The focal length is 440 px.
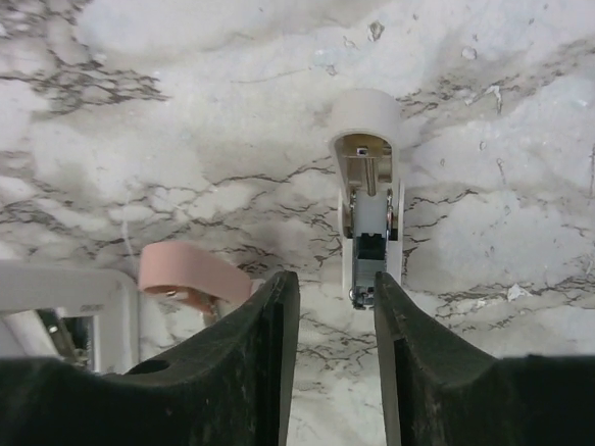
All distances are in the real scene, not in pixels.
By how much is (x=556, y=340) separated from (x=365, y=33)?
0.166 metres

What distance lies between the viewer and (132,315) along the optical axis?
0.786 feet

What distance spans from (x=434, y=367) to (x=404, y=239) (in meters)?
0.140

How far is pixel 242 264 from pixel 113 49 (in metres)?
0.119

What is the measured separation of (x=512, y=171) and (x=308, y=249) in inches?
3.96

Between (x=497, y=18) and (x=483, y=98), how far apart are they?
0.033m

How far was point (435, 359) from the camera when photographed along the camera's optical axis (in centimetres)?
7.3

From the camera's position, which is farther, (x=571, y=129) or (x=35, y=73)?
(x=35, y=73)

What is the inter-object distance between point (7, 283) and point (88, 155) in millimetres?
89

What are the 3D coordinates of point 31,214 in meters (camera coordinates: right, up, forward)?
(-0.139, 0.004, 0.250)

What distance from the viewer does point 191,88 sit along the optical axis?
8.48 inches

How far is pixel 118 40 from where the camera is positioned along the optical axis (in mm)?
220

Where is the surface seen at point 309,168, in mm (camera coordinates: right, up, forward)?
(6, 25, 208)

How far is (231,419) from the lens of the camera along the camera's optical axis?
0.261 feet

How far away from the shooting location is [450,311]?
0.669ft

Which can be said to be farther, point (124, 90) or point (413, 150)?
point (124, 90)

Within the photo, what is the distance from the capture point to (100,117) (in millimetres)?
230

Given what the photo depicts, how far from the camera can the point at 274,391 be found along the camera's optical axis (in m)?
0.118

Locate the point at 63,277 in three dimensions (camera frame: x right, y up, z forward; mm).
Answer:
(-94, -22, 191)

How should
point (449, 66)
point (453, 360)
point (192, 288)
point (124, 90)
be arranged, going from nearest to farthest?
point (453, 360) → point (192, 288) → point (449, 66) → point (124, 90)

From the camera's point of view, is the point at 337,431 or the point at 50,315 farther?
the point at 337,431

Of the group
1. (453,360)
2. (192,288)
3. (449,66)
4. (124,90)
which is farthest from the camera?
(124,90)

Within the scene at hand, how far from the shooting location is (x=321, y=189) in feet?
0.685
